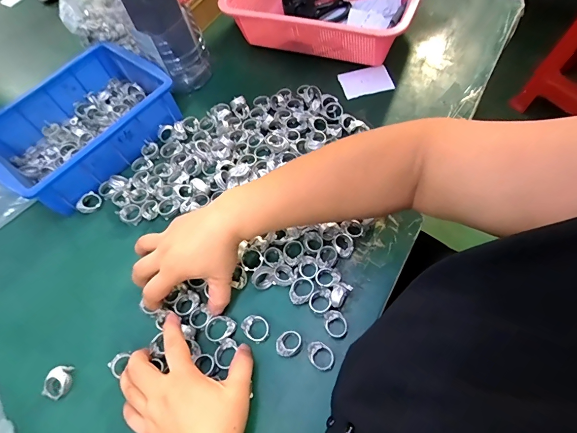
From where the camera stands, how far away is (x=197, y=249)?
0.347 metres

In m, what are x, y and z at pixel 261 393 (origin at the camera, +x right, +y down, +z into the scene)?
(-0.025, 0.173, 0.346)

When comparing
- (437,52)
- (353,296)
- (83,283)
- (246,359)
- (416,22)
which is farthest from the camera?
(416,22)

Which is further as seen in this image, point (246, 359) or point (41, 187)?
point (41, 187)

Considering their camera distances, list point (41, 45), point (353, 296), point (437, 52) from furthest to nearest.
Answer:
point (41, 45)
point (437, 52)
point (353, 296)

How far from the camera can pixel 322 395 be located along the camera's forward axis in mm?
334

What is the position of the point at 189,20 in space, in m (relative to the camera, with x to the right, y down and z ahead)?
(-0.149, -0.297, 0.539)

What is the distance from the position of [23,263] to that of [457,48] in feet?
2.239

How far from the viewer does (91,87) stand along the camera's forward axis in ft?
1.869

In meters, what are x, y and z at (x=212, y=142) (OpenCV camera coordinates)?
(-0.107, -0.106, 0.506)

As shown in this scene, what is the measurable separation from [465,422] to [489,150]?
0.641 feet

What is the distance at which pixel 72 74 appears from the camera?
0.546 metres

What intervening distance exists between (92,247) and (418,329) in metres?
0.408

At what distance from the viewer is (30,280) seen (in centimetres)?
43.8

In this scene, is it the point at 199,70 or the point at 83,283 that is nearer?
the point at 83,283

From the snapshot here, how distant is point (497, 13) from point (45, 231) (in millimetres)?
745

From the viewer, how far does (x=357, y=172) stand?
32.0 centimetres

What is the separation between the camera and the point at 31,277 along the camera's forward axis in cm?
44.0

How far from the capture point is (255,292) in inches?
15.84

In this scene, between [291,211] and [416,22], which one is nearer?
[291,211]

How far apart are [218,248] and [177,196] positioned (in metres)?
0.150

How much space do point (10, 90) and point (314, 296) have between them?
0.866 meters

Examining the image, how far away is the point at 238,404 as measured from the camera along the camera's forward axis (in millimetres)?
316
